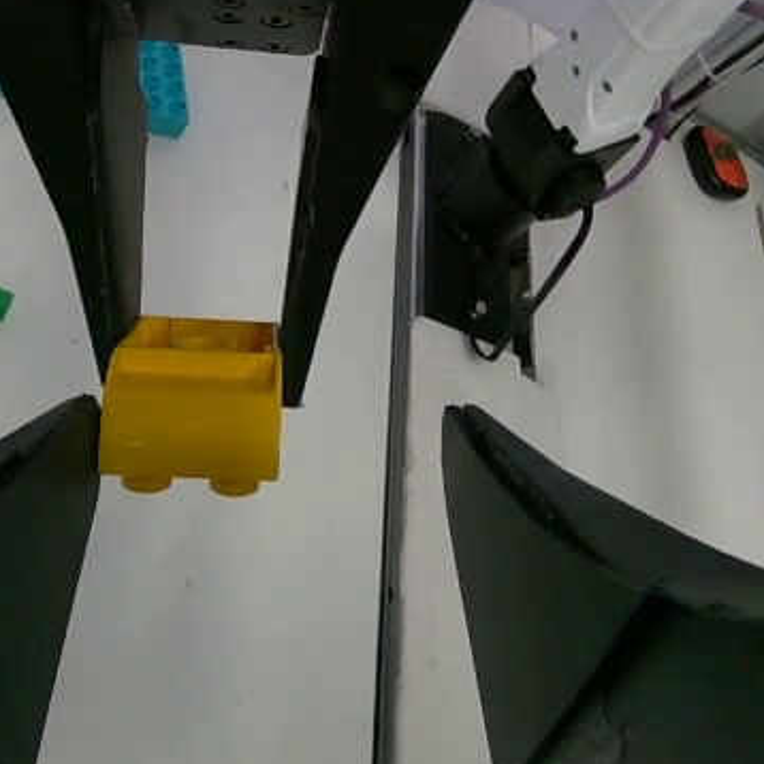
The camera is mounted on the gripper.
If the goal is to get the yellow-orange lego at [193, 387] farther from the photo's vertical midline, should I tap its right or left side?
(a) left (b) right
b
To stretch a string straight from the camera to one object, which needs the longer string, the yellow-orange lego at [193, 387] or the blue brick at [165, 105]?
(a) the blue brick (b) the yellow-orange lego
a
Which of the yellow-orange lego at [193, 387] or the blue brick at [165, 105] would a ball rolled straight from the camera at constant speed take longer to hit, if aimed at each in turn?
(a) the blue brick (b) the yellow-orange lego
a
